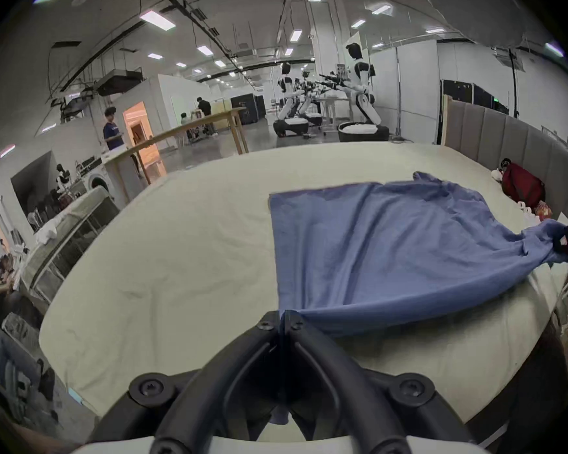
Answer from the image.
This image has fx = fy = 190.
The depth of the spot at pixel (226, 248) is 36.6 centimeters.
